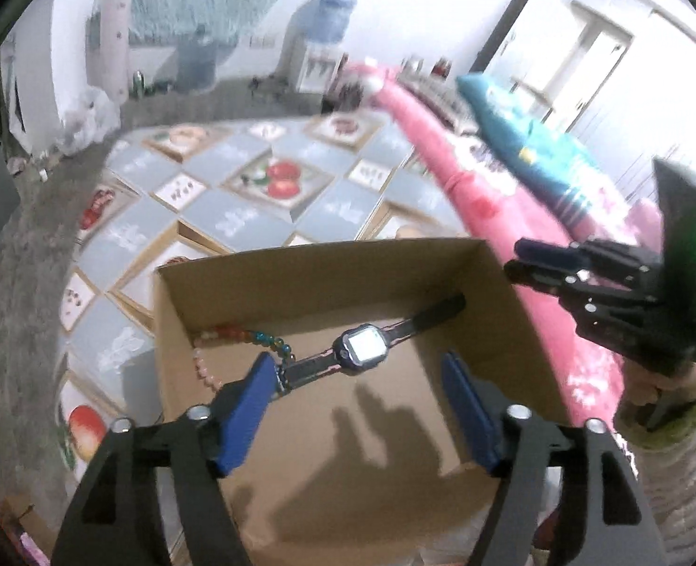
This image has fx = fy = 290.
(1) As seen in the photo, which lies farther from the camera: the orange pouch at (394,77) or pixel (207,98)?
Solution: I can't tell, because I don't see any orange pouch.
(2) Please tell me whether pixel (564,86) or the open brown cardboard box at (310,265) is farther from the camera.
Solution: Pixel (564,86)
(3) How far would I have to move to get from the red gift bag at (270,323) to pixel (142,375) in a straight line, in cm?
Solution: I can't tell, because I don't see any red gift bag.
